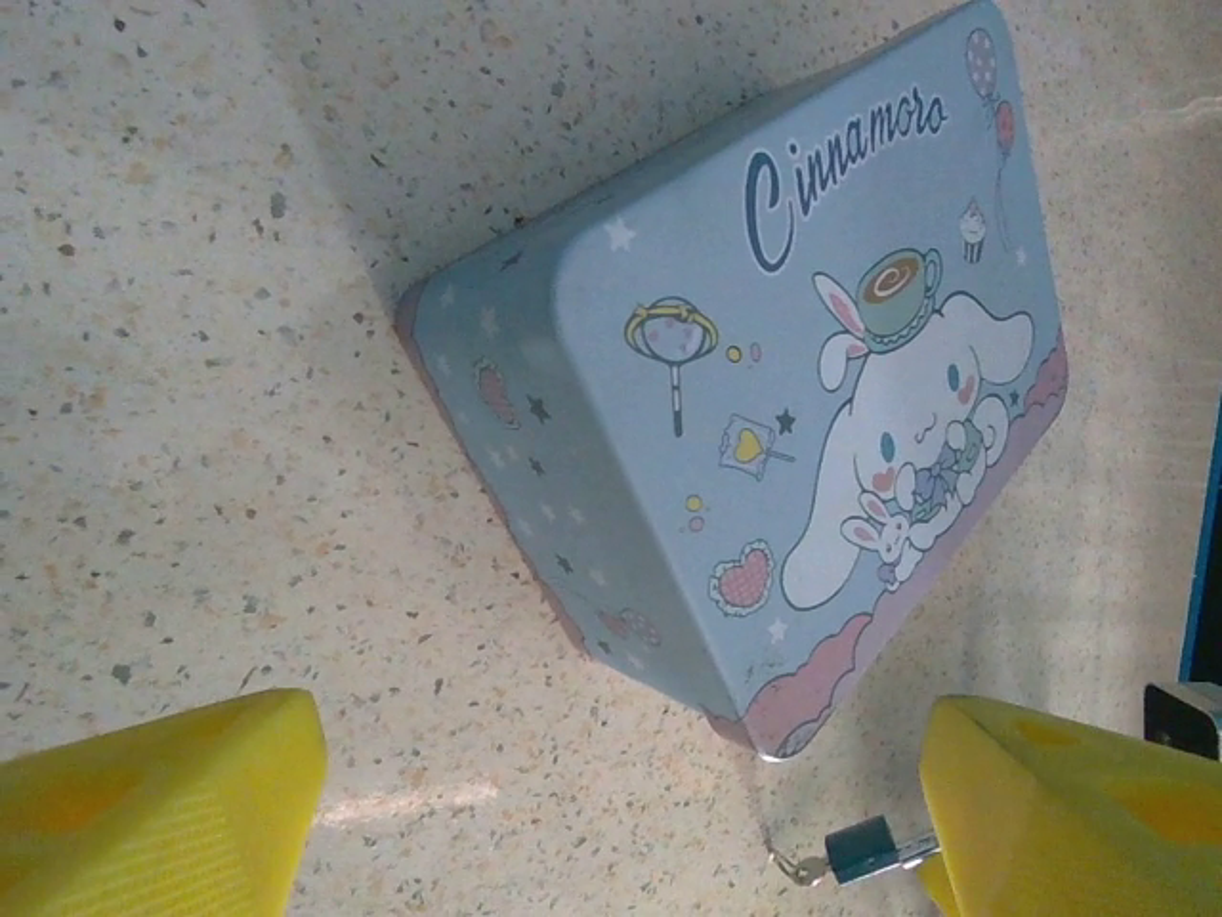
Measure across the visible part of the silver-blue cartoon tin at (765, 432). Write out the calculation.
Physical size ≈ 18.2 cm
Endpoints: (526, 563), (1052, 276)
Apparent size = √((1052 - 526)² + (563 - 276)²) = 599 px
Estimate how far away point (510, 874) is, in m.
0.217
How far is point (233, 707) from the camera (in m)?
0.083
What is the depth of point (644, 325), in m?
0.135
